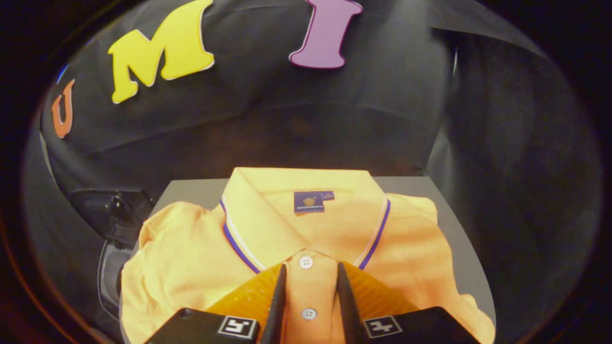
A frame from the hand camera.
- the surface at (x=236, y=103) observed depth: 18.7 inches
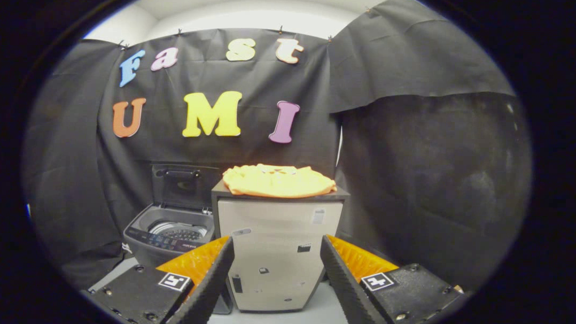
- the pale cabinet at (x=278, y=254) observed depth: 17.5 inches
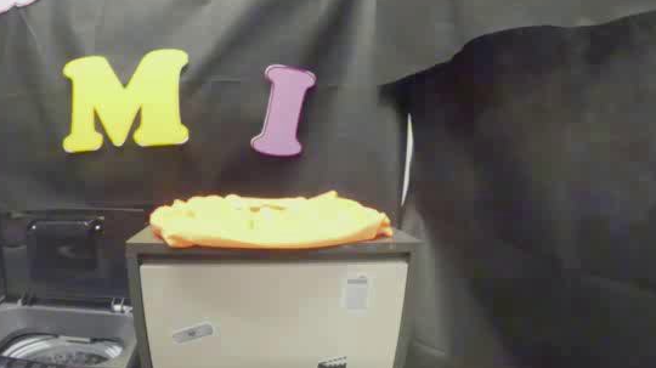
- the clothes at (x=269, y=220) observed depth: 21.1 inches
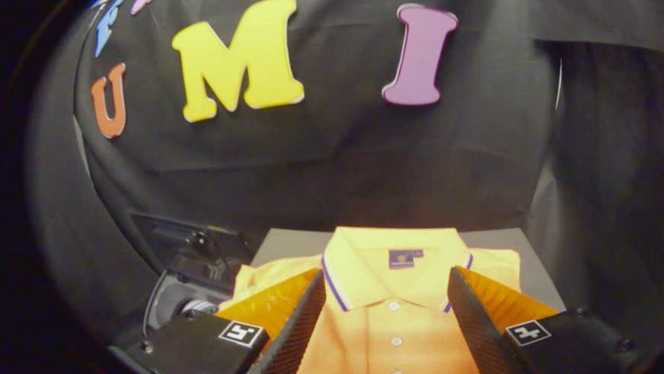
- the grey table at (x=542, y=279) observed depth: 6.7 inches
